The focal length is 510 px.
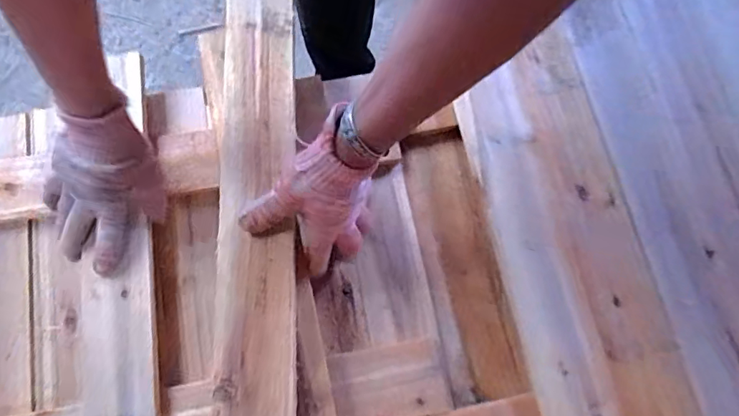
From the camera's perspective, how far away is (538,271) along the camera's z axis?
566 millimetres

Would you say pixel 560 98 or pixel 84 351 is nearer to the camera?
pixel 84 351

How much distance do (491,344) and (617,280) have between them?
5.87 inches

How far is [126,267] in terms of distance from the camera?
517 millimetres

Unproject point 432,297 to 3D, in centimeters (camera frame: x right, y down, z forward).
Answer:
(6.6, 9.8, 57.4)

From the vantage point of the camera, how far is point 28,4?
0.336 metres

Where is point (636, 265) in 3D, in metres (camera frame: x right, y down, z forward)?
(0.280, 0.061, 0.586)

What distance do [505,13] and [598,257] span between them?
1.054 ft

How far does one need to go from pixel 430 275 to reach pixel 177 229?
0.292 meters

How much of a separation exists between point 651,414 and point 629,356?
55 millimetres

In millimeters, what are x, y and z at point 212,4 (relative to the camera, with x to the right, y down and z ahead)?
(-374, -479, 1154)

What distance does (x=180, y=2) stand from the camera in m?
1.148

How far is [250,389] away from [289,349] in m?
0.048

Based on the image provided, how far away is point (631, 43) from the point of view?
64.8 centimetres

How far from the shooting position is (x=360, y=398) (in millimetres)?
531

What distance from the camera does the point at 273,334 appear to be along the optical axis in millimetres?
465

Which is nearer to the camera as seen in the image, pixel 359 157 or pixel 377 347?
pixel 359 157

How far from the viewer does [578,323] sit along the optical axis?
0.552 metres

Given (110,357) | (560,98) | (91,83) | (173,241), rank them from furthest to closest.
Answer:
1. (560,98)
2. (173,241)
3. (110,357)
4. (91,83)

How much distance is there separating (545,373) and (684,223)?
0.231 meters

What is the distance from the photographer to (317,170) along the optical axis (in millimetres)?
428

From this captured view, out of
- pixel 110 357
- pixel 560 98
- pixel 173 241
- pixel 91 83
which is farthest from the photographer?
pixel 560 98

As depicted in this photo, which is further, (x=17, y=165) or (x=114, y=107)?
(x=17, y=165)
